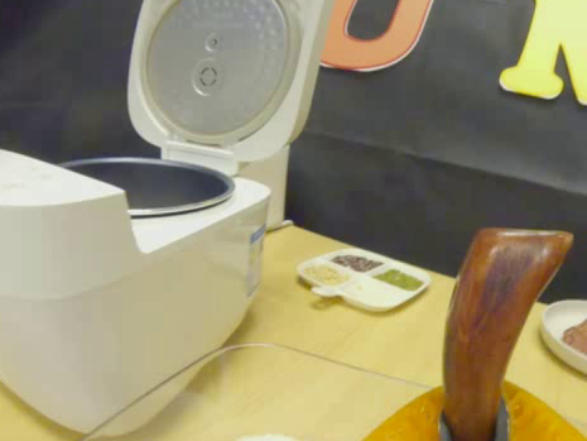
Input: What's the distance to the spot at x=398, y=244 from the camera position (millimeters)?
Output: I'd say 732mm.
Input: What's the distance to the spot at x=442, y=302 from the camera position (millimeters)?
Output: I'd say 500mm.
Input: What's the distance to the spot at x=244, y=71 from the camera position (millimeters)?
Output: I'd say 358mm.
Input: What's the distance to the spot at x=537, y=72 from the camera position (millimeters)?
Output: I'd say 564mm.
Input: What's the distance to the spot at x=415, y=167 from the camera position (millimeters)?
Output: I'd say 694mm.
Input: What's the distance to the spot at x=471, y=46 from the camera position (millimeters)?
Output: I'd say 622mm.
